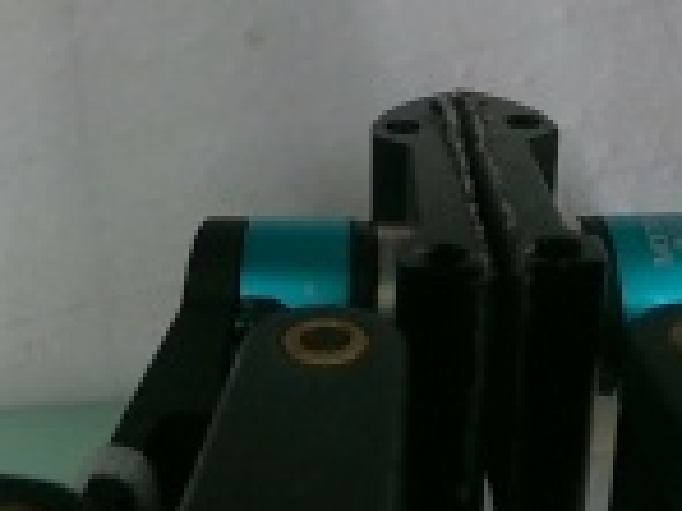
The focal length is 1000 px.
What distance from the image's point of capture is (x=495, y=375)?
67 mm

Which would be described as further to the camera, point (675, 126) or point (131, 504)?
point (675, 126)

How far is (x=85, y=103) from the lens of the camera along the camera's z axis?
12.5 cm

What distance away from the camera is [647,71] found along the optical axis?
0.380 feet

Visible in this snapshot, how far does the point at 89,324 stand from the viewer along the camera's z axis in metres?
0.116

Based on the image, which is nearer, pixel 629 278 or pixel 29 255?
pixel 629 278

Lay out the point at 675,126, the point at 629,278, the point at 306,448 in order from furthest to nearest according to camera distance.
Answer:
the point at 675,126 → the point at 629,278 → the point at 306,448

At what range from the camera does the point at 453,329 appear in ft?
0.209

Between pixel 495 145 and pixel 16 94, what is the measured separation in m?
0.071

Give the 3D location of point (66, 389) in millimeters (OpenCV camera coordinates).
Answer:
(-31, 15, 114)

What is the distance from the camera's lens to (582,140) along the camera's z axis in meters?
0.115

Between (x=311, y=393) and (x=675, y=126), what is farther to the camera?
(x=675, y=126)

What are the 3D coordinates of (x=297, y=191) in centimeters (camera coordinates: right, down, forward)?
(-0.5, -0.8, 11.7)

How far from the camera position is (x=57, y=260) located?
119 mm

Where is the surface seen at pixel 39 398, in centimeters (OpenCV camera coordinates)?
(-3.4, 1.6, 11.4)

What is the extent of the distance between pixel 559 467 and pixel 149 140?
7.2cm

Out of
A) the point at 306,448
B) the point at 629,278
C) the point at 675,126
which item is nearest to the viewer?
the point at 306,448

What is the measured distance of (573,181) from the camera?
11.3 cm

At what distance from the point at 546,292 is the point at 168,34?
7.8cm

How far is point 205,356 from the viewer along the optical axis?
0.067 metres

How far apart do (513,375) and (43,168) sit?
0.254 feet

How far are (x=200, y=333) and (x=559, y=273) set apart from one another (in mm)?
24
